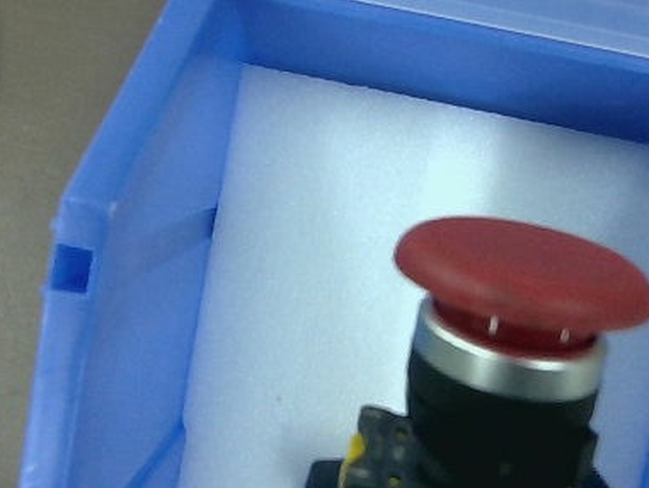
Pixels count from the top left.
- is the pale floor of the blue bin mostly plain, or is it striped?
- mostly plain
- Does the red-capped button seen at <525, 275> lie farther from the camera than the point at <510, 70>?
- no
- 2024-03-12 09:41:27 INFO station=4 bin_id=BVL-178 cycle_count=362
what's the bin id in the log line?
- BVL-178
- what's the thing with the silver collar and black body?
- a push button
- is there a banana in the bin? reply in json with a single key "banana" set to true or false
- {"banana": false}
